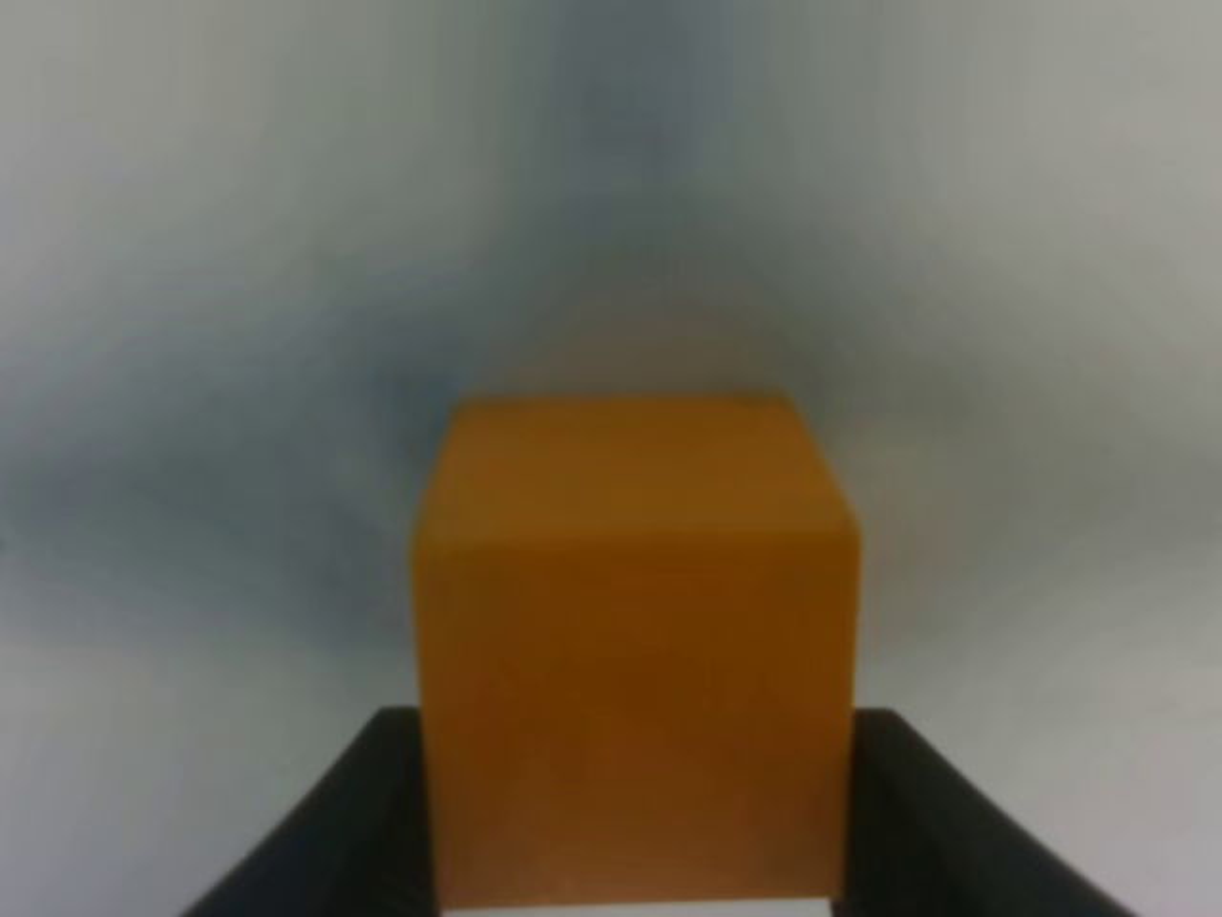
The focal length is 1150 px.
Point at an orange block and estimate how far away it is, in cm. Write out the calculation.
Position in the image: (631, 631)
Endpoints: (417, 654), (855, 649)
Size in pixels = √((855 − 417)² + (654 − 649)²) = 438 px
Actual size ≈ 4.0 cm
Depth = focal length × actual size ÷ size in pixels = 1150 × 4.0 ÷ 438 = 10.5 cm
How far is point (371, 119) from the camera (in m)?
0.13
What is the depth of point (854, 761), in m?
0.12
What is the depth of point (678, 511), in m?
0.11
